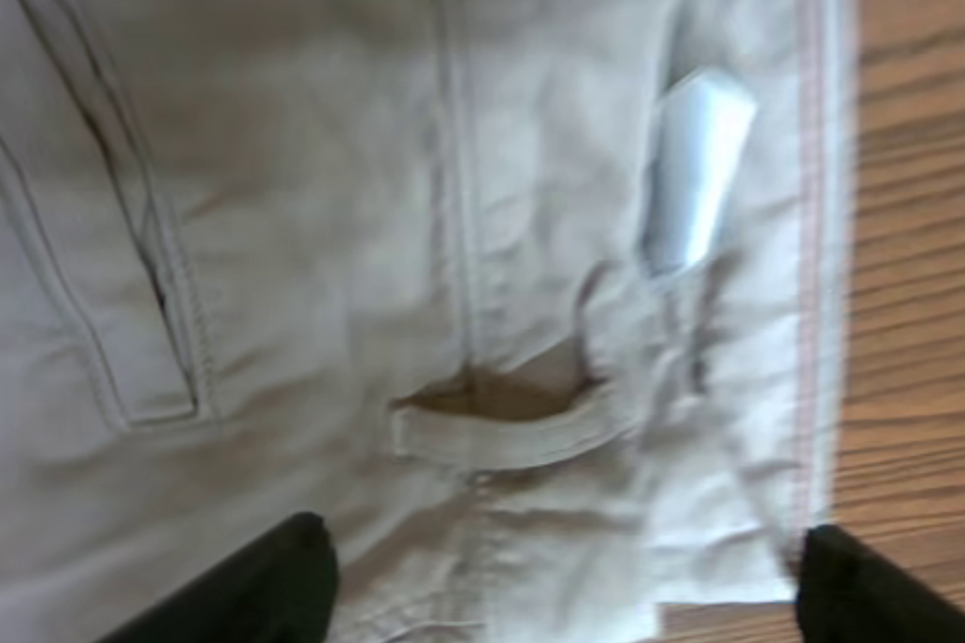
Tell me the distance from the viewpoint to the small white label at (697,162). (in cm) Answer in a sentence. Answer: The distance from the camera to the small white label at (697,162) is 18.1 cm.
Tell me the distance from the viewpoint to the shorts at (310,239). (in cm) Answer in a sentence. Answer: The distance from the camera to the shorts at (310,239) is 17.2 cm.
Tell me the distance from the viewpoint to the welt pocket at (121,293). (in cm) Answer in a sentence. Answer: The distance from the camera to the welt pocket at (121,293) is 17.0 cm.
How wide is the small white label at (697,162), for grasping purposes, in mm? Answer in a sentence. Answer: The small white label at (697,162) measures 22 mm across.
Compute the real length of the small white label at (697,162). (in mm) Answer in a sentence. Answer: End to end, the small white label at (697,162) spans about 54 mm.
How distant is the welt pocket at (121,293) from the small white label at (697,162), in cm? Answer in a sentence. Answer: The direct distance between the small white label at (697,162) and the welt pocket at (121,293) works out to 14.7 cm.
